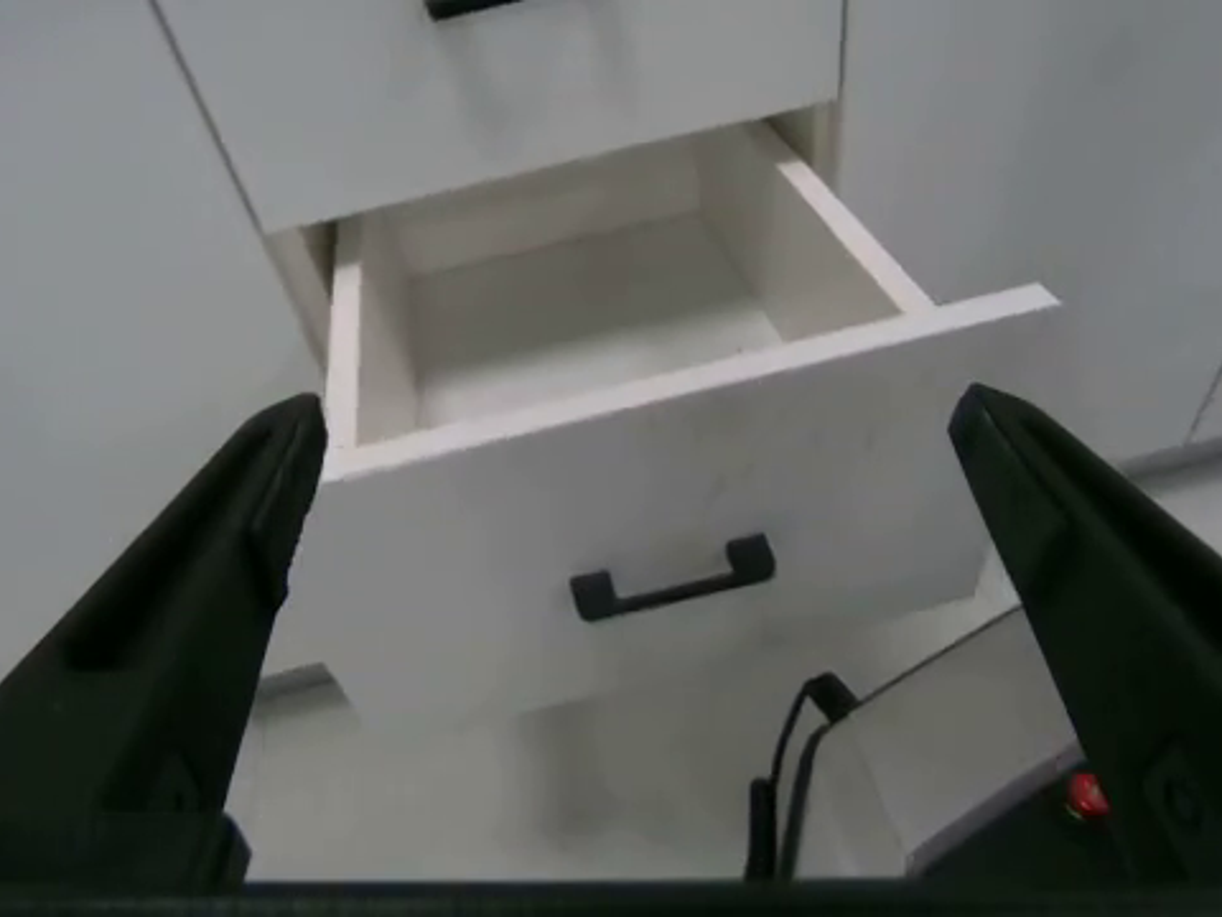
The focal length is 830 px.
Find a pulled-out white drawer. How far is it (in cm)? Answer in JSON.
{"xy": [380, 105], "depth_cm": 46.7}
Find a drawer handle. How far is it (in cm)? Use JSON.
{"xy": [749, 556], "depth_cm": 41.1}
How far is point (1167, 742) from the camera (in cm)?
8.5
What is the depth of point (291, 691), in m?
0.866
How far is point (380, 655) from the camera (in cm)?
42.1
